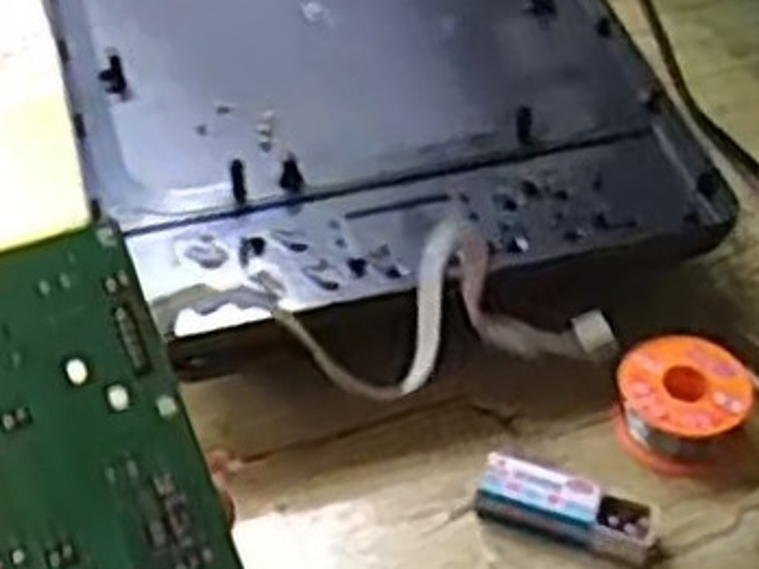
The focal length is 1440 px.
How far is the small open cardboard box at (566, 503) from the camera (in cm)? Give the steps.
Endpoints: (477, 480), (659, 541)
Actual size ≈ 7.8 cm
Apparent size = sqrt((659 - 477)^2 + (541 - 480)^2) = 192 px
Distance from the camera = focal length * actual size / apparent size = 1440 * 7.8 / 192 = 58.5 cm
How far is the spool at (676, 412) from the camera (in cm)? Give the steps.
Endpoints: (617, 403), (757, 403)
Actual size ≈ 6.0 cm
Apparent size = 757 - 617 = 140 px
Distance from the camera = focal length * actual size / apparent size = 1440 * 6.0 / 140 = 61.7 cm
